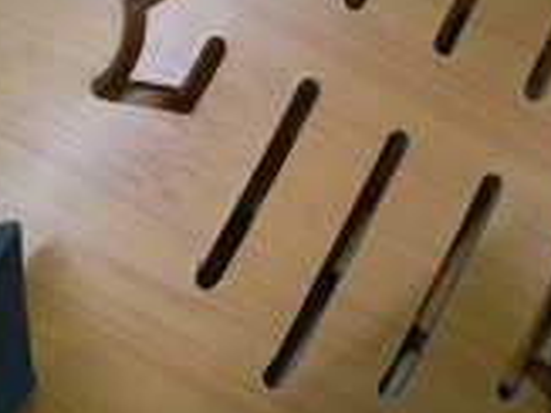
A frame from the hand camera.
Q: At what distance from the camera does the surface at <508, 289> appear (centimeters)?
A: 9.9
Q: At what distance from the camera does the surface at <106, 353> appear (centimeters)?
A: 9.1
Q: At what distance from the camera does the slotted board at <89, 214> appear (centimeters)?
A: 9.5
